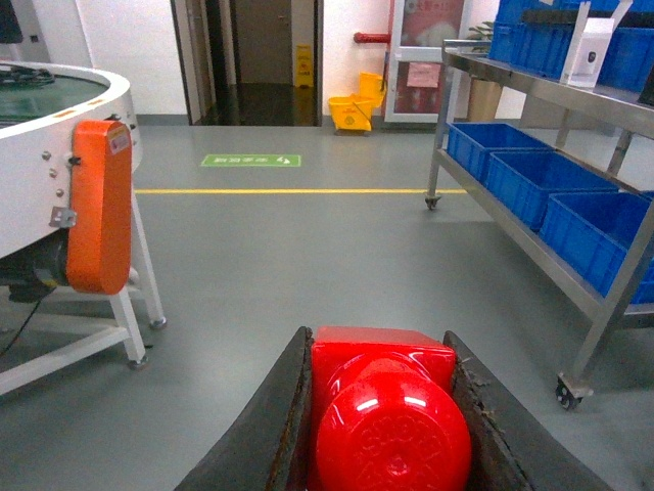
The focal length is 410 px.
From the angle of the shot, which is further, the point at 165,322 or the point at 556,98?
the point at 165,322

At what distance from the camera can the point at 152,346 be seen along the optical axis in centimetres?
151.9

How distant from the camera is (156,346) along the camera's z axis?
59.82 inches

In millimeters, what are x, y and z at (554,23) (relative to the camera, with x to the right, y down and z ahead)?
(803, -845, 1479)

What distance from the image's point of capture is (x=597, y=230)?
3.958 feet

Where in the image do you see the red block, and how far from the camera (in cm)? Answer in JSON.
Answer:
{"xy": [387, 410], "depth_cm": 6.9}

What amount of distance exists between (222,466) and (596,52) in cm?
166.3

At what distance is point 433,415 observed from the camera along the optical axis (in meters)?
0.070

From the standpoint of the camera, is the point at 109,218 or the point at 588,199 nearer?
the point at 109,218

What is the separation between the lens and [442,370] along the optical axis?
0.087m

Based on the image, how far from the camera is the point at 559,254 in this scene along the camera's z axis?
4.533 ft

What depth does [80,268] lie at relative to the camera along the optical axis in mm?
1011

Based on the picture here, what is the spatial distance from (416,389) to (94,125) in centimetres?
118.0

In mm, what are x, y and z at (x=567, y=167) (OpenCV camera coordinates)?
(1023, -386, 1781)

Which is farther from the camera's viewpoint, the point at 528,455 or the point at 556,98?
the point at 556,98

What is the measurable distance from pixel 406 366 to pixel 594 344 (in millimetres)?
1334

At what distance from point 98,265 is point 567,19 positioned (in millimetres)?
1664

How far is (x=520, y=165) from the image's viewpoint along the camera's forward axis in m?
1.897
